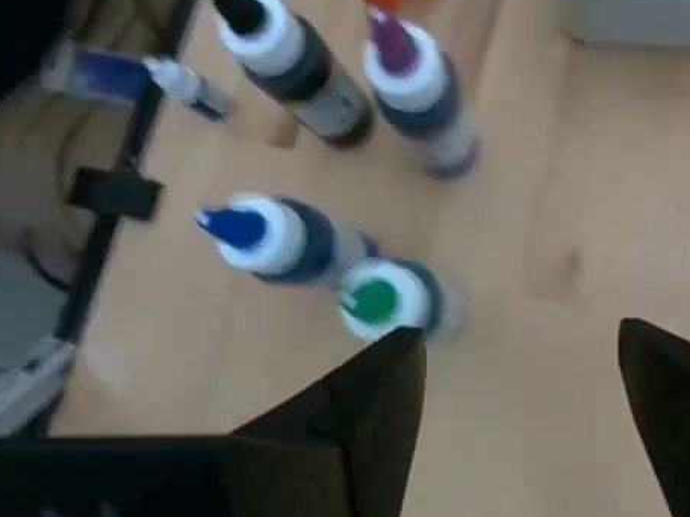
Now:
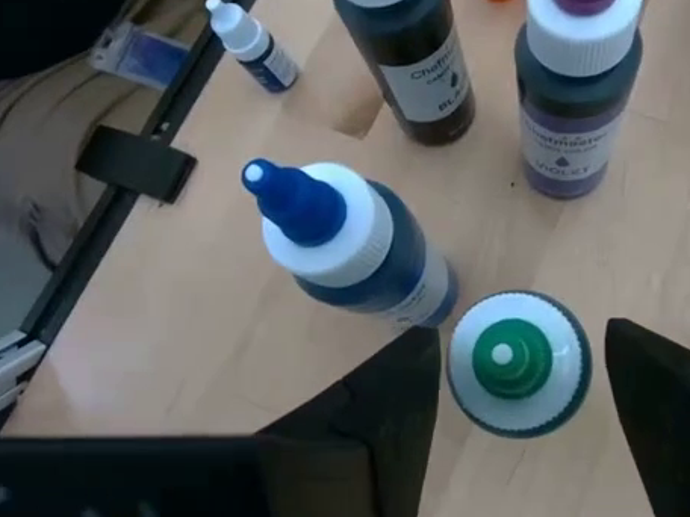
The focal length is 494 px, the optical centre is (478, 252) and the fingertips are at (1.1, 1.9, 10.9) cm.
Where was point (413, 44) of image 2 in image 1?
[306, 89]
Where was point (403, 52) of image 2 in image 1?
[300, 94]
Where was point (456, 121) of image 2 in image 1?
[360, 130]
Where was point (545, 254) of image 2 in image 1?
[439, 220]
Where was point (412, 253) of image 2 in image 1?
[325, 241]
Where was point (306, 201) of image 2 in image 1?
[239, 227]
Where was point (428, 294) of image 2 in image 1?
[344, 264]
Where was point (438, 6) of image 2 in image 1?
[318, 62]
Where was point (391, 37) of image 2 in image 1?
[288, 89]
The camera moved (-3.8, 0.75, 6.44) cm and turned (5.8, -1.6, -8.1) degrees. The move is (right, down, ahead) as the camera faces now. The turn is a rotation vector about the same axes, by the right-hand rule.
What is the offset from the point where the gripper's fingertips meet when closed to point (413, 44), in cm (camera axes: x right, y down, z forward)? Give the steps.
Same point in image 1: (306, 89)
Lens distortion: small
Corrected for the turn = (306, 89) rotated by (-5.8, 1.6, 8.1) degrees = (346, 123)
Shift in y = 123 - 44 = 79 px
Pixels from centre = 123 - 252 = -129 px
Depth = (focal length * move down - pixels from centre * move ahead) / shift = (494 * 0.75 - (-129) * 6.44) / 79 = (370.5 - (-830.76)) / 79 = 1201.26 / 79 = 15.2 cm
Right of the camera = (x - centre x) * depth / focal length = (413 - 478) * 15.2 / 494 = -2.0 cm
Down from the camera = (y - centre y) * depth / focal length = (44 - 252) * 15.2 / 494 = -6.4 cm
From the fingertips = (right, down, depth) - fingertips = (-2.0, -6.4, 15.2) - (1.1, 1.9, 10.9) = (-3.1, -8.3, 4.3) cm
If I closed now, would that point be between the fingertips? no
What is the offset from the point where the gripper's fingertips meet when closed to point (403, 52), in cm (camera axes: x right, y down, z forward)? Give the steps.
Same point in image 1: (300, 94)
Lens distortion: small
Corrected for the turn = (300, 94) rotated by (-5.8, 1.6, 8.1) degrees = (340, 127)
Shift in y = 127 - 52 = 75 px
Pixels from centre = 127 - 252 = -125 px
Depth = (focal length * move down - pixels from centre * move ahead) / shift = (494 * 0.75 - (-125) * 6.44) / 75 = (370.5 - (-805)) / 75 = 1175.5 / 75 = 15.7 cm
Right of the camera = (x - centre x) * depth / focal length = (403 - 478) * 15.7 / 494 = -2.4 cm
Down from the camera = (y - centre y) * depth / focal length = (52 - 252) * 15.7 / 494 = -6.4 cm
From the fingertips = (right, down, depth) - fingertips = (-2.4, -6.4, 15.7) - (1.1, 1.9, 10.9) = (-3.5, -8.3, 4.8) cm
If I closed now, would that point be between the fingertips? no
